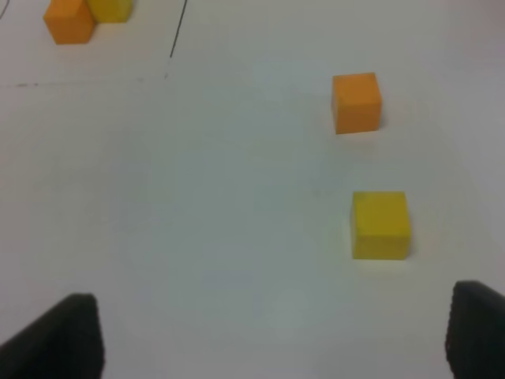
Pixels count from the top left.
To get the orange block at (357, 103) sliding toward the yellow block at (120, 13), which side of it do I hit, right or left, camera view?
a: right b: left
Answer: a
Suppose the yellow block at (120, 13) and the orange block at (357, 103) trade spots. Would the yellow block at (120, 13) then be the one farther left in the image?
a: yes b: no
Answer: b
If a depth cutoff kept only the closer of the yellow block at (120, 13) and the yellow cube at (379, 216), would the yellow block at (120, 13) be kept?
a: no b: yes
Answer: a
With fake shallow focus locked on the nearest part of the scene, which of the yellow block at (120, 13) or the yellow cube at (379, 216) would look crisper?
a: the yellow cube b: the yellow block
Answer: a
